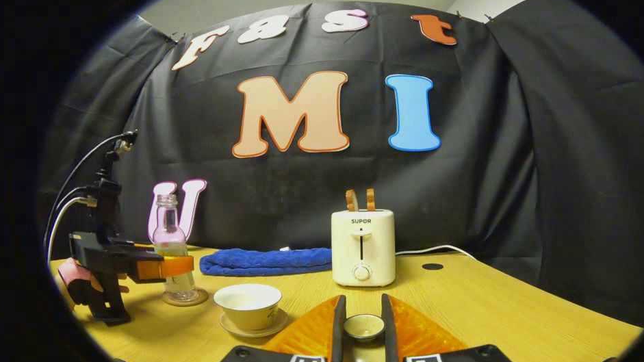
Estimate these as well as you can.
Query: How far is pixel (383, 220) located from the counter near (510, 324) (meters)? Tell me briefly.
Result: Estimated: 0.296m.
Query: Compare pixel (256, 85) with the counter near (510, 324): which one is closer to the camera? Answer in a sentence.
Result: It's the counter near (510, 324).
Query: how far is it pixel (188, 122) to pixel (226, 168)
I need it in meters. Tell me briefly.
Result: Somewhere around 0.307m.
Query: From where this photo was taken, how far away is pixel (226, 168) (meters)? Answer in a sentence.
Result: I'd say 0.721m.
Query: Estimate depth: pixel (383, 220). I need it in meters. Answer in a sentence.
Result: The depth is 0.384m.
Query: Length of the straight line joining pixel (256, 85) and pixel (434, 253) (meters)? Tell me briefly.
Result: Somewhere around 0.889m.
